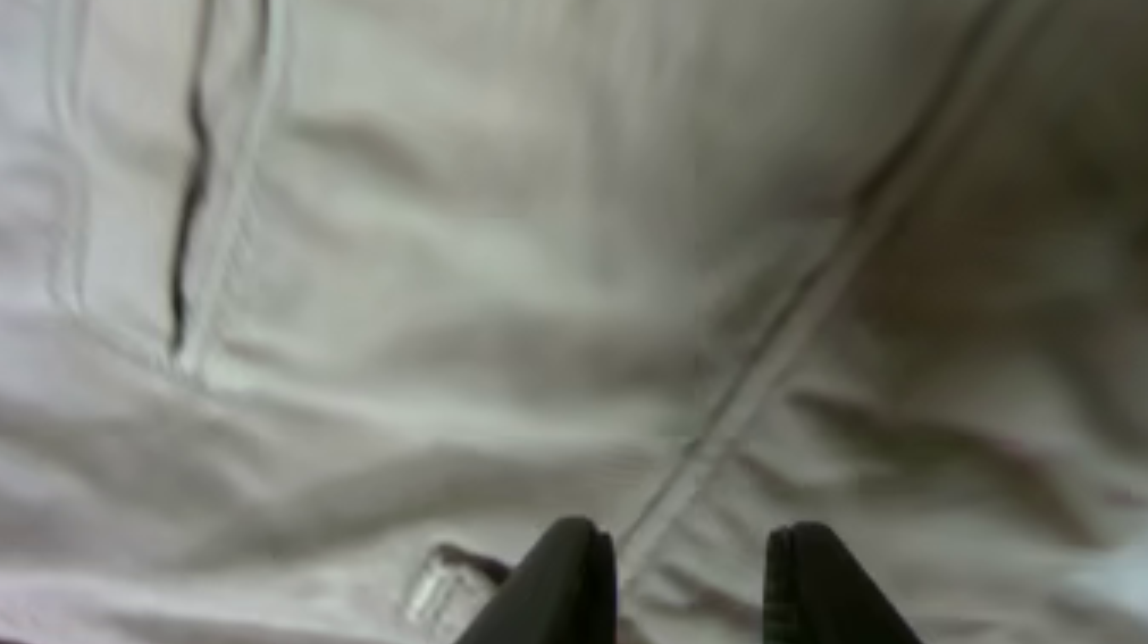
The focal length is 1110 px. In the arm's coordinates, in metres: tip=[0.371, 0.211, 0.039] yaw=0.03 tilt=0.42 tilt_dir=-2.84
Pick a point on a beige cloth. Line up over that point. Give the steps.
Beige cloth: at (700, 148)
Where the gripper would land: (839, 285)
Error right in the picture ≈ -0.018 m
Error up in the picture ≈ 0.014 m
Picture right, in the arm's axes = (cos(yaw), sin(yaw)) = (cos(0.03), sin(0.03)) = (1.000, 0.030)
Picture up, in the arm's axes = (-sin(yaw), cos(yaw)) = (-0.030, 1.000)
Move = error right · picture right + error up · picture up = -0.018 · (1.000, 0.030) + 0.014 · (-0.030, 1.000) = (-0.018, 0.013) m
New position = tip + move = (0.371, 0.211) + (-0.018, 0.013) = (0.353, 0.224) m
Length of the move = √((-0.018)² + 0.013²) = 0.022 m
Lined up already (within 0.02 m)? 0.022 ≥ 0.02, so no
